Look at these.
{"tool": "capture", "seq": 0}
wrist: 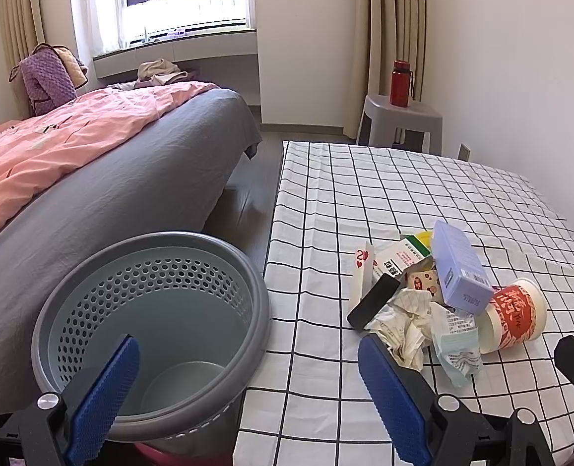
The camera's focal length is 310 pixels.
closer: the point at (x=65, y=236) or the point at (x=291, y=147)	point at (x=65, y=236)
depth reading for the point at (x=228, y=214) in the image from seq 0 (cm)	131
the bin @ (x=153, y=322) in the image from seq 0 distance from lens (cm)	42
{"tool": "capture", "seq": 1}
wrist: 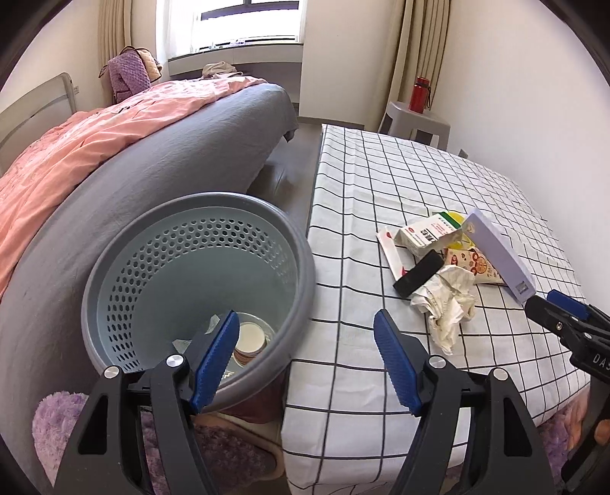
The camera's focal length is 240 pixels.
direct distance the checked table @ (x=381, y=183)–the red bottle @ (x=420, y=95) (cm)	85
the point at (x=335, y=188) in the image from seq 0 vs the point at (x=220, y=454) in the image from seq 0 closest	point at (x=220, y=454) in the image from seq 0
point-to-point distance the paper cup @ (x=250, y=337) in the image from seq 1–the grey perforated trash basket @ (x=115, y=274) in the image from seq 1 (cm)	22
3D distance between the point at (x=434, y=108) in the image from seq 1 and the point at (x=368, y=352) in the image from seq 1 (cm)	191
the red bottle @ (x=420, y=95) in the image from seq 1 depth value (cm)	79
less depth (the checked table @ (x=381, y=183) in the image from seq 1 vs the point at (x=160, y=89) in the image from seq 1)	checked table @ (x=381, y=183) in the image from seq 1
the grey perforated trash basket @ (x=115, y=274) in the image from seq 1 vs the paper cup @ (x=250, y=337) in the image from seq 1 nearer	grey perforated trash basket
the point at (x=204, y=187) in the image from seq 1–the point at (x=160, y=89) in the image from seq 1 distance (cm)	89
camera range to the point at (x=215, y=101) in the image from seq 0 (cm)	100
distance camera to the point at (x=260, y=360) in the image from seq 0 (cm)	25
